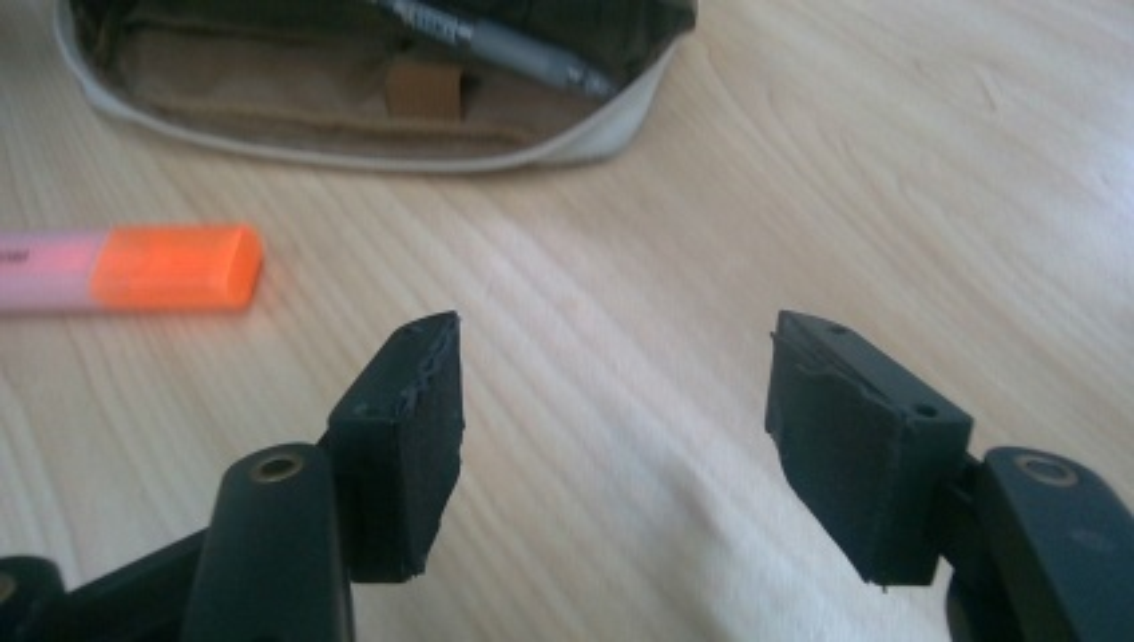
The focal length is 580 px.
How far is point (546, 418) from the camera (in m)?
0.15
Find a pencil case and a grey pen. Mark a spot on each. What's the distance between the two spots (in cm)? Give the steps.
Pencil case: pixel (314, 81), depth ~ 20.2 cm
Grey pen: pixel (485, 38), depth ~ 19.3 cm
Gap across the image ~ 6.2 cm
Depth gap = 20.2 - 19.3 = 0.9 cm
Total distance = sqrt(gap across the image**2 + depth gap**2) = sqrt(6.2**2 + 0.9**2) = 6.3 cm
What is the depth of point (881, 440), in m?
0.07
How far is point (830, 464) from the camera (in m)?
0.08
